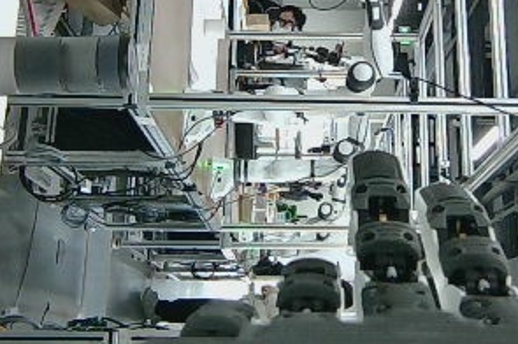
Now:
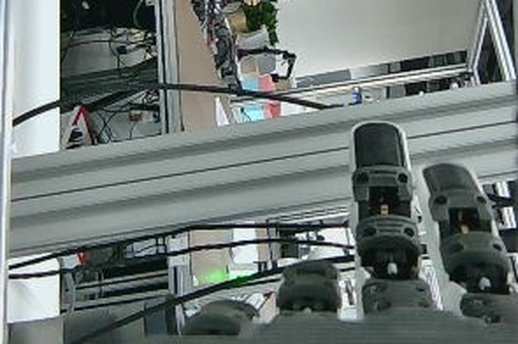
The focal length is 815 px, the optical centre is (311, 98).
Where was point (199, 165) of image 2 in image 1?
out of view
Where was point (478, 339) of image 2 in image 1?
on the gripper
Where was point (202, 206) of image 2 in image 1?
out of view
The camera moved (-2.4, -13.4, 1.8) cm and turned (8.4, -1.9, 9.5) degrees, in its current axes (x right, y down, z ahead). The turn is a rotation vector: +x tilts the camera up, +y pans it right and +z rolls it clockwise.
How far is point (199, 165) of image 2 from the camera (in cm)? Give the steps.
Same point in image 1: out of view, so can't triangulate
Depth ≈ 52.6 cm
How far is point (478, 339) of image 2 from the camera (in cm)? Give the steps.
Same point in image 1: it moves with the camera, so can't triangulate
Depth ≈ 11.2 cm
